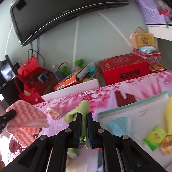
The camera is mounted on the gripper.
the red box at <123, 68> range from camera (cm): 44.7
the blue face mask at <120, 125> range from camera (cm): 18.5
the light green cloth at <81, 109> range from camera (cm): 12.8
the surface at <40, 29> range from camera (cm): 41.2
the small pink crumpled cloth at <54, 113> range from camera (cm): 32.8
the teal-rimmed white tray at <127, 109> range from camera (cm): 24.2
